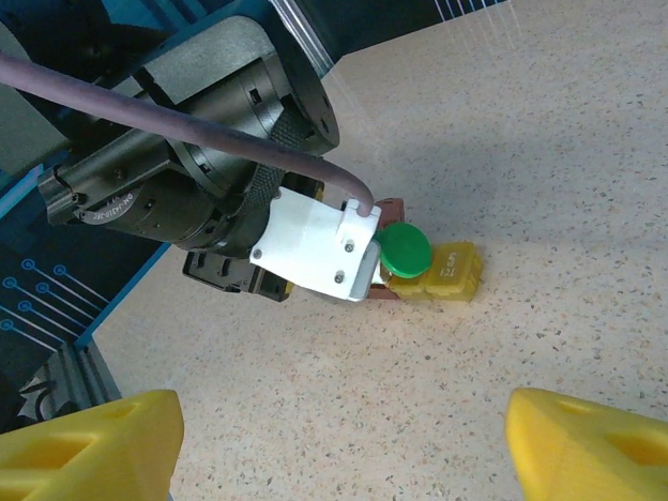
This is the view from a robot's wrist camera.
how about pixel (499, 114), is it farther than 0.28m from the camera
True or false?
True.
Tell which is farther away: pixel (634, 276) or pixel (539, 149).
pixel (539, 149)
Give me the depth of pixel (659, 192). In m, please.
0.258
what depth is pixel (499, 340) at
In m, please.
0.255
